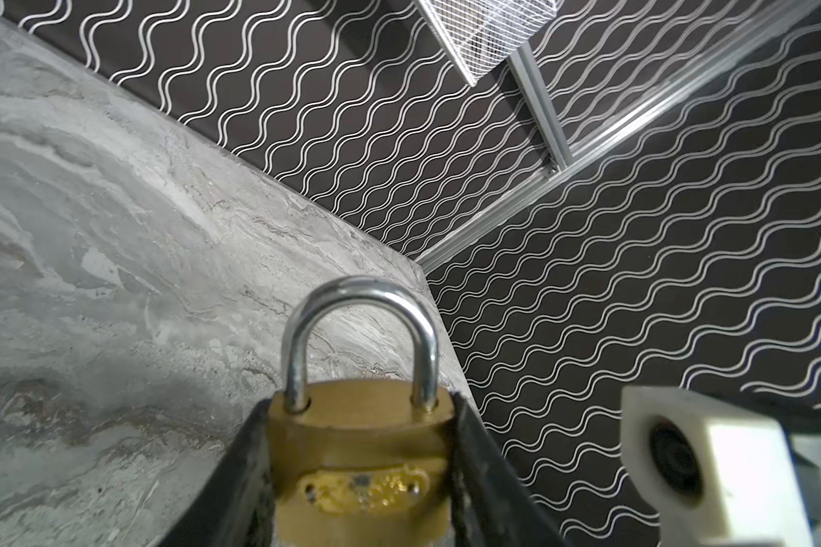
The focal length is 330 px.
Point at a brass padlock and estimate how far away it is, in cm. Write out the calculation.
Position in the image: (359, 437)
Edge pixels: (268, 411), (454, 411)
Span in pixels = 454 - 268 = 186 px
Actual span ≈ 4.5 cm
Depth = focal length · actual span / span in pixels = 330 · 4.5 / 186 = 8.0 cm
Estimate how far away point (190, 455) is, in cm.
24.2
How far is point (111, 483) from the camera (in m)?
0.20
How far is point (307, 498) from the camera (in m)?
0.07
